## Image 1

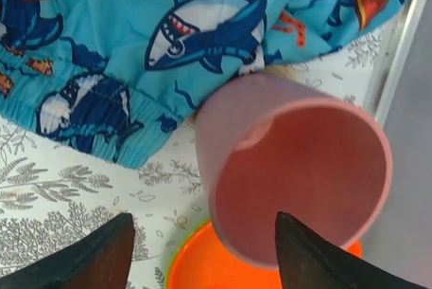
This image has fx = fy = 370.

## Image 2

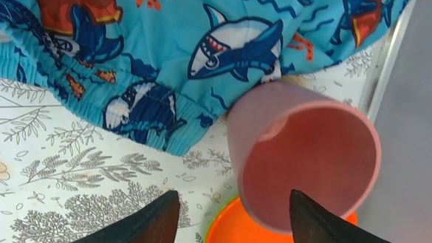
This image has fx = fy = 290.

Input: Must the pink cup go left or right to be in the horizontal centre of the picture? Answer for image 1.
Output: left
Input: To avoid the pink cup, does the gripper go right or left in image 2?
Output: left
